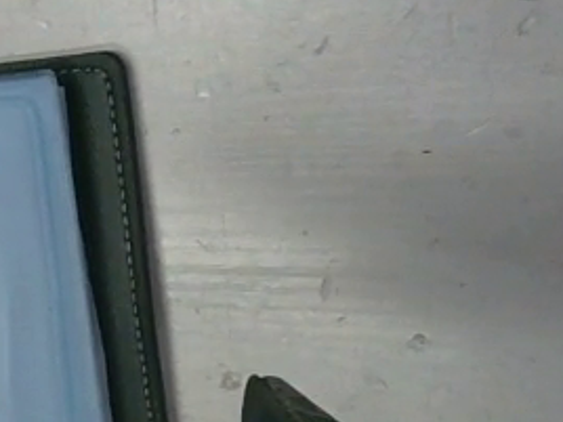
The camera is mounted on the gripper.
Can you measure pixel (450,238) to pixel (538,154)? (Unit: centimeters) Digits only. 2.3
Pixel (97,91) and pixel (528,412): distance? (Unit: centimeters) Digits only. 11.2
How far from the camera would you say pixel (528,412) is? (Unit: centimeters) Digits only. 19.8
How distant is pixel (154,150) from pixel (349,106)? (Unit: centimeters) Digits only. 4.3
What is the distance between the camera and pixel (488,389)? (Unit: centimeters) Digits only. 19.9
Depth of pixel (349,106) from the viewer? (Unit: centimeters) Digits only. 18.9
